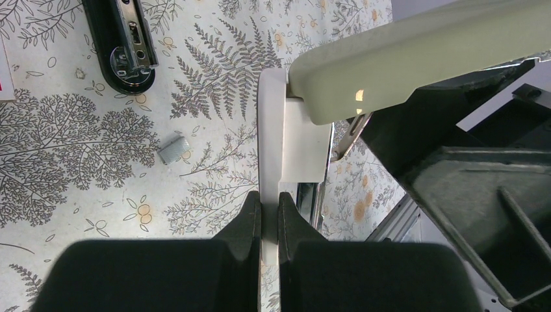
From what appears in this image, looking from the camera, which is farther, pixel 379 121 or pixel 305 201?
pixel 379 121

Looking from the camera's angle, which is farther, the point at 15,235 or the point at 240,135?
the point at 240,135

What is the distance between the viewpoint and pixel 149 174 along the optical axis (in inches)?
9.01

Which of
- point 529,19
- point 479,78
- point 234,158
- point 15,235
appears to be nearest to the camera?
point 529,19

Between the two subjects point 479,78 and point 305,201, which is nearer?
point 305,201

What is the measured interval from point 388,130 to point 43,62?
218 millimetres

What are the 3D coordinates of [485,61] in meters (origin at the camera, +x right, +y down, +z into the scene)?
(0.065, -0.030, 0.086)

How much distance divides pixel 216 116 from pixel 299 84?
0.19 metres

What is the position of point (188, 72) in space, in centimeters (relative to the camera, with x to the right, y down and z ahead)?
(-7.9, -7.8, 25.0)

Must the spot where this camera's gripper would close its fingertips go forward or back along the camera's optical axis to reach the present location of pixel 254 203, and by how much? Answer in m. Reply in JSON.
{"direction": "back", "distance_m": 0.029}

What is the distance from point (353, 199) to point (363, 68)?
42.0 centimetres

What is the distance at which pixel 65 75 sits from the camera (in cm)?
18.5

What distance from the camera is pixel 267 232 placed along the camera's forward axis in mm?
114

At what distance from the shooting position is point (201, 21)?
25.7cm

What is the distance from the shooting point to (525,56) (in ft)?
0.28

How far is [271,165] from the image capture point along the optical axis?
0.11m

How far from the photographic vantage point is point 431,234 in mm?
753

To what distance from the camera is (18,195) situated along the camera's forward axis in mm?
171

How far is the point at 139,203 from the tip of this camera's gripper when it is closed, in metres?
0.13

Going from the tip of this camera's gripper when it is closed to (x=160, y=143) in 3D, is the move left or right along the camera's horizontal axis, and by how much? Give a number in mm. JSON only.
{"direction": "left", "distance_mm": 96}

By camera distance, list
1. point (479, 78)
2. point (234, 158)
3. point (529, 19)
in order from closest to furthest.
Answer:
point (529, 19) → point (479, 78) → point (234, 158)

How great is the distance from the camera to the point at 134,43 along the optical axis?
0.19 m

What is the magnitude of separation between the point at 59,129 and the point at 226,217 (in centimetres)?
16.0

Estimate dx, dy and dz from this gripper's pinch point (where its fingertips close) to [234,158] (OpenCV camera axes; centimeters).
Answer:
(-4.2, -1.9, 14.3)

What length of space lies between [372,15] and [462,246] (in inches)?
19.72

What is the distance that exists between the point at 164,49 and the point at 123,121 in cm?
7.0

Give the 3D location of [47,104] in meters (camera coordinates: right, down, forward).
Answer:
(-0.149, -0.035, 0.179)
